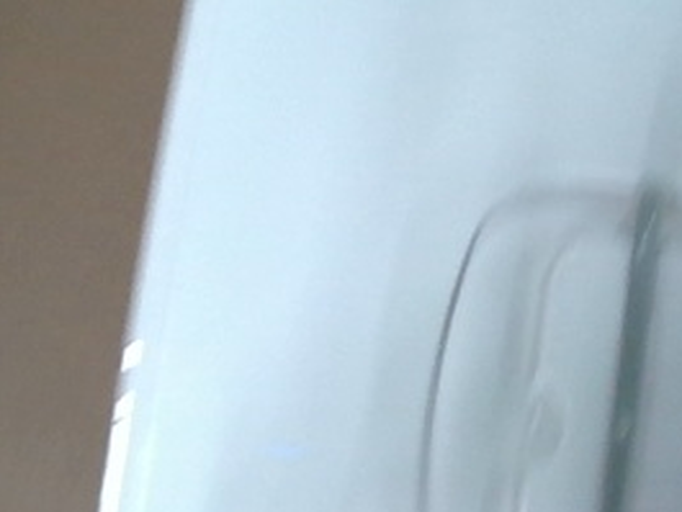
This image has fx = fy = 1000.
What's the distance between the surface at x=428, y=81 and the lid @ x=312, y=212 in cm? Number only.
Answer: 4.7
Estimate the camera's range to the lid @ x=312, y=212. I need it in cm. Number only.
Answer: 26.4
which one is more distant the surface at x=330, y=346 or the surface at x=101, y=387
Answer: surface at x=101, y=387
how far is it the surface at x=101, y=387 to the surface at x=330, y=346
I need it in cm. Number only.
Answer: 15.8
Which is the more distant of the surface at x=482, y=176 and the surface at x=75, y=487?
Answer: surface at x=75, y=487
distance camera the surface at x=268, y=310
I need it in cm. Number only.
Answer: 25.9
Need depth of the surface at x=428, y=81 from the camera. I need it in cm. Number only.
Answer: 27.0
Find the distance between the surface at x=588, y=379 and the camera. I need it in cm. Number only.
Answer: 25.7
